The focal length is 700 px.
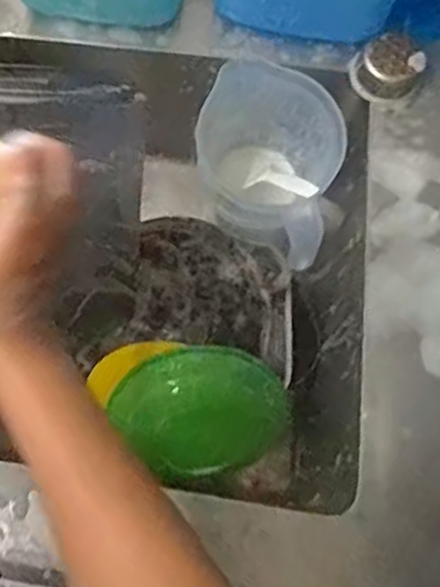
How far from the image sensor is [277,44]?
2.539 ft

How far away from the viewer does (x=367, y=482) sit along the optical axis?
683 mm

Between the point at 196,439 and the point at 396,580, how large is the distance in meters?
0.268

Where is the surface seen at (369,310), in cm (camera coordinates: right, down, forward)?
(14.3, 1.2, 72.7)

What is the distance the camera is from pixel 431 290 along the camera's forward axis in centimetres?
73.0

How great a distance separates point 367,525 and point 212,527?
0.443 feet

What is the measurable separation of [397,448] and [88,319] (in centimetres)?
30.2

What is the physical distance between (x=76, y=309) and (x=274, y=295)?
0.343 metres

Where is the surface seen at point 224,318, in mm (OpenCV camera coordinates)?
(2, 25, 855)

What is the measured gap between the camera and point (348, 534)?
0.676 metres

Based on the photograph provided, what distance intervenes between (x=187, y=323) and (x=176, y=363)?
0.164 feet

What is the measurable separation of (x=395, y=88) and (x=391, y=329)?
0.821 feet

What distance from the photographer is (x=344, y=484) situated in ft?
2.321

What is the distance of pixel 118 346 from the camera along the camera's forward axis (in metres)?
0.846

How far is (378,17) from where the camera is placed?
74.0cm

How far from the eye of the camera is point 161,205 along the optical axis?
1037 millimetres

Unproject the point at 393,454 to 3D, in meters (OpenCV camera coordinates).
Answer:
(0.152, 0.139, 0.689)

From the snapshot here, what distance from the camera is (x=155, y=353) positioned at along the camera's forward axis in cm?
82.3

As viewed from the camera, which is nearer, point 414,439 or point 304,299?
point 414,439
